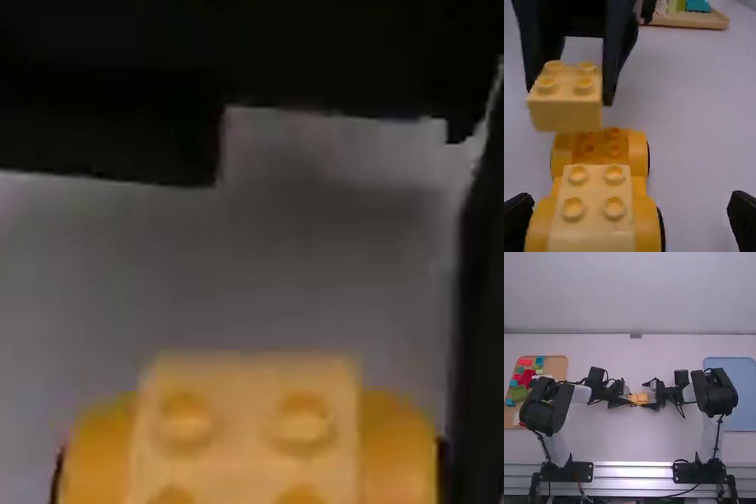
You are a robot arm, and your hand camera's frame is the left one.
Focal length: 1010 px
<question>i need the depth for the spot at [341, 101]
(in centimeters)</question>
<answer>18.3 centimeters</answer>
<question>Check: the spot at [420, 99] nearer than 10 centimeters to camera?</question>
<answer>no</answer>
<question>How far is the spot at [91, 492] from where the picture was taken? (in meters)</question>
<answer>0.142 meters</answer>
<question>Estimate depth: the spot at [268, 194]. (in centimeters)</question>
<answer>23.5 centimeters</answer>
